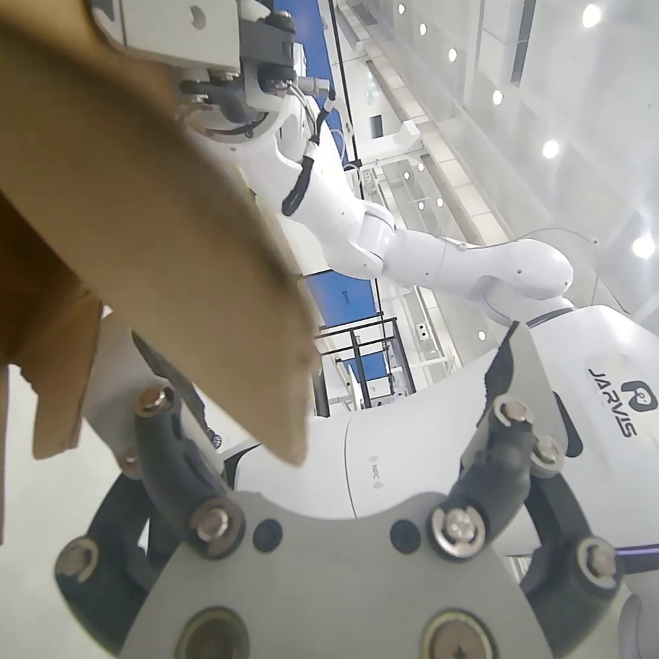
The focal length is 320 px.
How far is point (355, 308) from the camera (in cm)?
488.2
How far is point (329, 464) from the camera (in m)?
0.442
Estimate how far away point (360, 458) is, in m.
0.432
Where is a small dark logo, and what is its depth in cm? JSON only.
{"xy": [643, 400], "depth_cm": 29.9}
